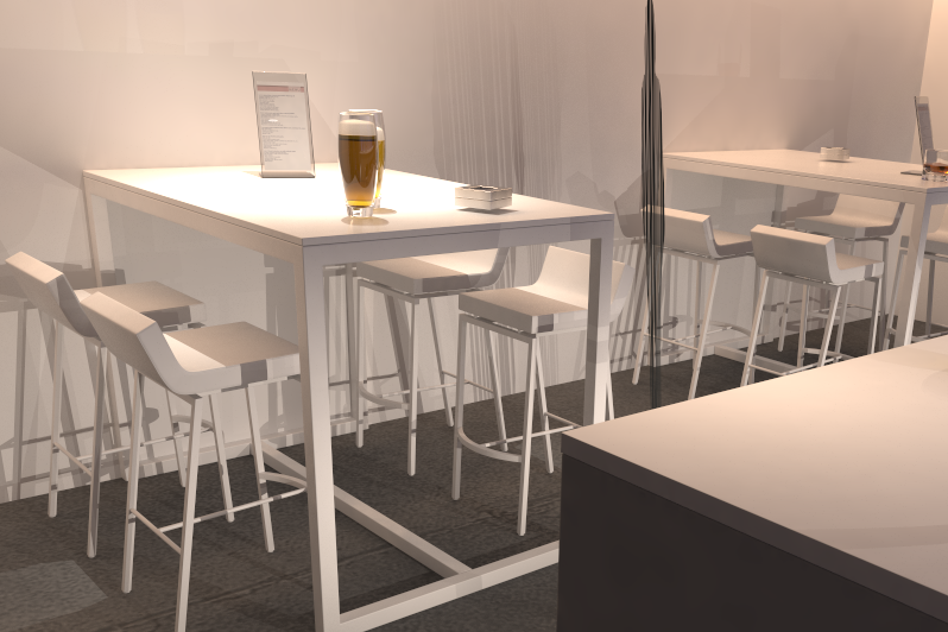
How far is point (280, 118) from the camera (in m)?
3.452
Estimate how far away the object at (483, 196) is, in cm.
302.0
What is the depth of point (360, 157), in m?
2.700
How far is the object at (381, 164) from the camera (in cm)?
291.2
